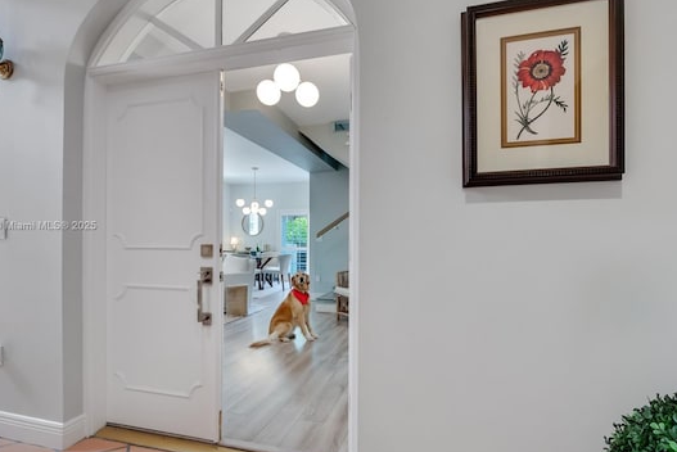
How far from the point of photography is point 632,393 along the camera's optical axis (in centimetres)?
131

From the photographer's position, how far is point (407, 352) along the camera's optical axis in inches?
60.5

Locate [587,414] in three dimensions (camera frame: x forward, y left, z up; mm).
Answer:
(1353, -944, -713)

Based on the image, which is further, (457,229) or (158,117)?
(158,117)

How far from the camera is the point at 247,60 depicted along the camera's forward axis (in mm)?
1937

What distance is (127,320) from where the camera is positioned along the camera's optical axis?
2.22 m

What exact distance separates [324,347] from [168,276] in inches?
87.1

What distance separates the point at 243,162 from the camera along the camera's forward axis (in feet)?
25.9

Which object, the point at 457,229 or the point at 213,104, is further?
the point at 213,104

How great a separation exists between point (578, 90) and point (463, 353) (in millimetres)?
1111

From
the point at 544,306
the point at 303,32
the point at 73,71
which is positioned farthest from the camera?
the point at 73,71

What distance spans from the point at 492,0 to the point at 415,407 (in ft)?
5.60

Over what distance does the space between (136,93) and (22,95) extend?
2.09ft

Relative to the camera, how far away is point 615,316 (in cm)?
133

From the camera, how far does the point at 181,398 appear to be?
2106 mm

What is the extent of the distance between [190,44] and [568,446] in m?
2.63

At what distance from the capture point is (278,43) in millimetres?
1827

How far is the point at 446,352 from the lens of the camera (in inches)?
58.8

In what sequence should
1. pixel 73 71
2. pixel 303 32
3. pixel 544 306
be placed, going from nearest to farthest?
pixel 544 306 < pixel 303 32 < pixel 73 71

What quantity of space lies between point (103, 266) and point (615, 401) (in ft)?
8.76

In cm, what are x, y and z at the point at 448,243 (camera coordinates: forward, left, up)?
(149, -46, -7)

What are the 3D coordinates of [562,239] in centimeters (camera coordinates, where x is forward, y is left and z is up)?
(139, -86, -5)

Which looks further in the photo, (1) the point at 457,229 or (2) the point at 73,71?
(2) the point at 73,71
